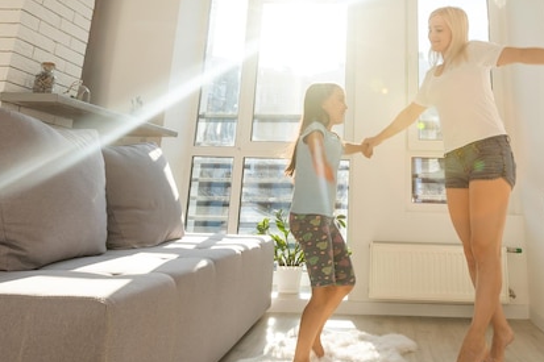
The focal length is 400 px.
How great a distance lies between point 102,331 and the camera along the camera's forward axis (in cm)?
81

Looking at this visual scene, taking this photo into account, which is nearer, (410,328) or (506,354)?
(506,354)

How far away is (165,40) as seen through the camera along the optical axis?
3.23 m

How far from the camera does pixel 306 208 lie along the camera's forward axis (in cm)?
162

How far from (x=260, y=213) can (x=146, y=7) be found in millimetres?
2032

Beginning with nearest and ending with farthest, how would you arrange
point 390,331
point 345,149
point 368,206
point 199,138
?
point 345,149, point 390,331, point 368,206, point 199,138

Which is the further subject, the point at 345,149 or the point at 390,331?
the point at 390,331

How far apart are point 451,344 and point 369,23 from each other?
2.35m

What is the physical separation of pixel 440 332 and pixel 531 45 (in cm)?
195

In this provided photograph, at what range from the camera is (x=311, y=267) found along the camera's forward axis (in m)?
1.64

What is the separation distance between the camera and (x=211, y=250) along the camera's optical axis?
1.75 meters

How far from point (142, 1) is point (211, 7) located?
693mm

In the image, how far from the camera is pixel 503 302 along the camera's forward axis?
2738 millimetres

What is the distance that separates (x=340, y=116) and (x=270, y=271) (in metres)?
1.23

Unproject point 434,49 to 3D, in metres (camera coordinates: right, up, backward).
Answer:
(0.79, 0.64, -1.89)

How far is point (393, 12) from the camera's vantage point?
3134 millimetres

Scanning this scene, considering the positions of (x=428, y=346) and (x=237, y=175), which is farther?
(x=237, y=175)

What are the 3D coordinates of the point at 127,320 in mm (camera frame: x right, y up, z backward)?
(-313, -298, -878)

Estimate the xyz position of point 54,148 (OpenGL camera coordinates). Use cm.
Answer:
(-73, 11, -131)

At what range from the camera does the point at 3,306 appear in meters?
0.81

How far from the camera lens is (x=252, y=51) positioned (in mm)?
3544

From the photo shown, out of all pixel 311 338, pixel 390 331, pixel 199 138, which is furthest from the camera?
pixel 199 138

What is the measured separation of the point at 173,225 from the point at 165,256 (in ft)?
1.66
